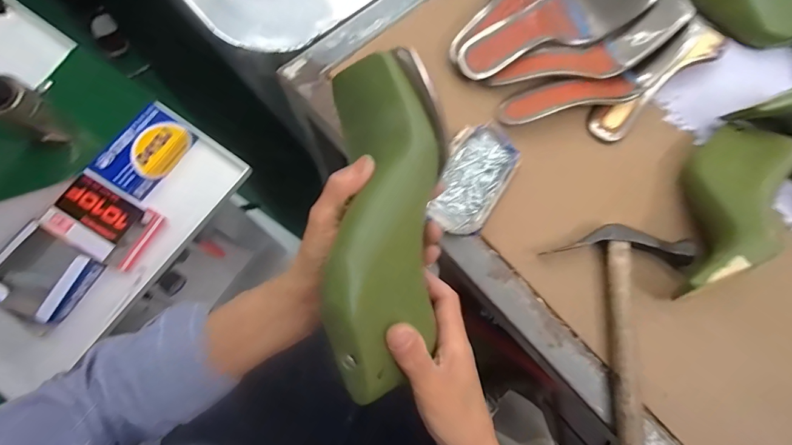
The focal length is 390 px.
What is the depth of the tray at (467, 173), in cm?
43.5
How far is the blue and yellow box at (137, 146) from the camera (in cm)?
53.7
